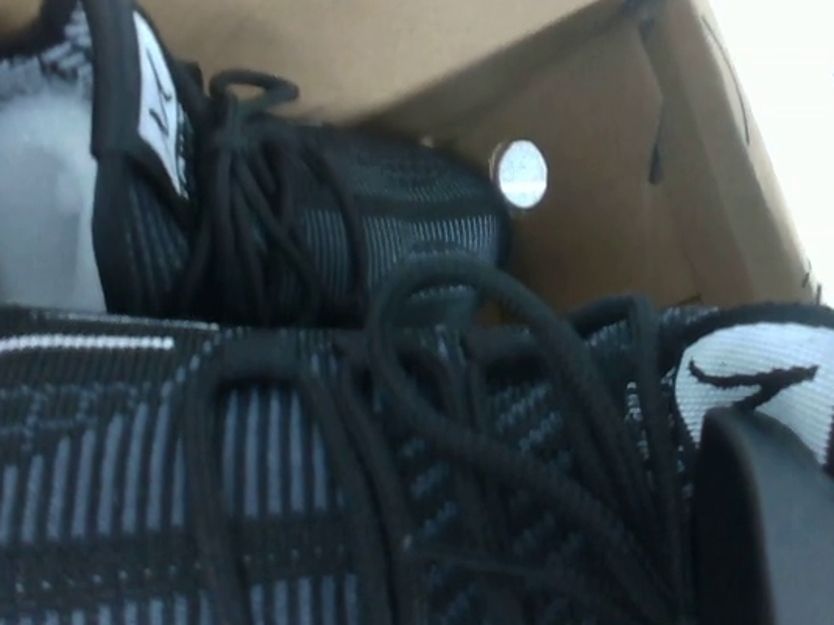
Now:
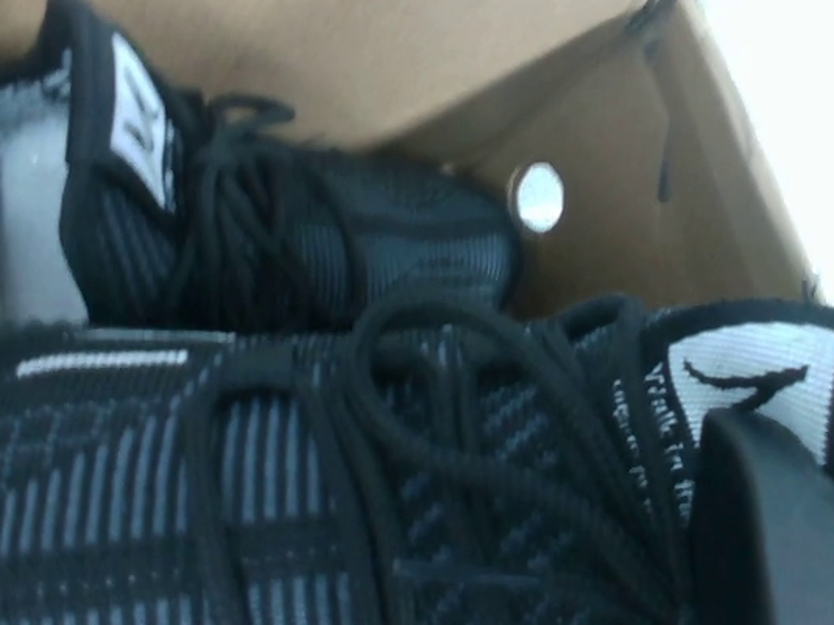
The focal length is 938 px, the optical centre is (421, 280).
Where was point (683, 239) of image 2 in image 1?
[674, 222]
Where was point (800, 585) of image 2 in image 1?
on the gripper
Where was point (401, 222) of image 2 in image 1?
[399, 202]
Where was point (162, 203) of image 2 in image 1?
[179, 191]
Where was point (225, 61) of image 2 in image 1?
[221, 31]
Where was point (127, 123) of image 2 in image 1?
[150, 109]
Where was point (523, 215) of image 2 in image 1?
[504, 191]
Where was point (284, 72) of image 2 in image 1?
[280, 43]
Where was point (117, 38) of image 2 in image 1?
[137, 16]
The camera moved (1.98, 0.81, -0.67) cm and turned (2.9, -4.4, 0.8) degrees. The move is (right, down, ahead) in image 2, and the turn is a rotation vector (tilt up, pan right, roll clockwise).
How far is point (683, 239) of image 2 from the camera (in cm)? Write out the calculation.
Match in image 1: (674, 222)
Lens distortion: small
With the camera's turn undone = (674, 222) rotated by (-2.9, 4.4, -0.8) degrees = (752, 265)
Shift in x = 752 - 683 = 69 px
Pixels from centre = 752 - 421 = 331 px
Depth = (focal length · move right - pixels from centre · move ahead) / shift = (938 · 1.98 - 331 · (-0.67)) / 69 = (1857.24 - (-221.77)) / 69 = 2079.01 / 69 = 30.1 cm
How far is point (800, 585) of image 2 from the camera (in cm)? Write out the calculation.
Match in image 1: it moves with the camera, so can't triangulate
Depth by eye ≈ 7.3 cm
